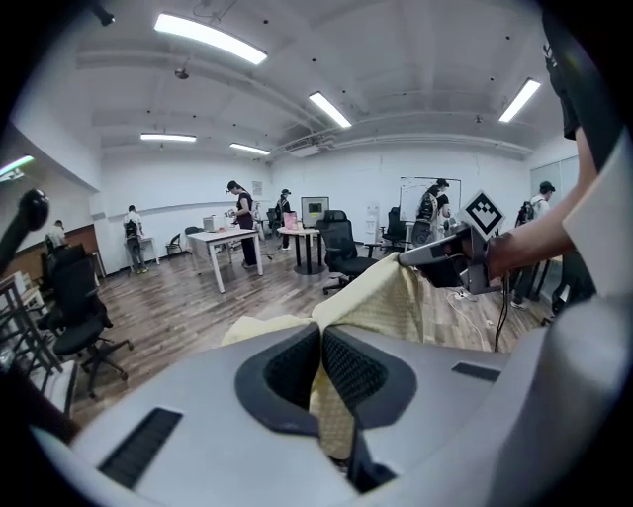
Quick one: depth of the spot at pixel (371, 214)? approximately 3.64 m
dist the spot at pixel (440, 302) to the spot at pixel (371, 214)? approximately 2.71 m
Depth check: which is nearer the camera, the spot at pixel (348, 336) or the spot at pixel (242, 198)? the spot at pixel (348, 336)
